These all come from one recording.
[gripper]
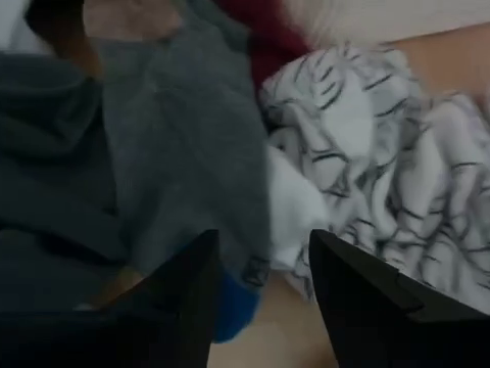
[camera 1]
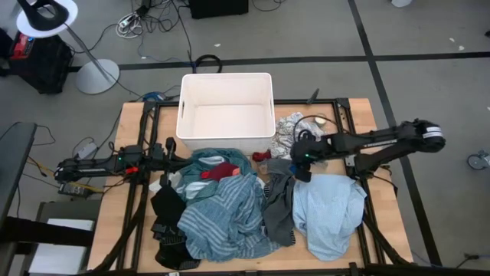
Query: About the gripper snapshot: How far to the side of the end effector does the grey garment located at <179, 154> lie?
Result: The side-to-side move that centers the gripper on the grey garment located at <179, 154> is 3.6 centimetres to the left.
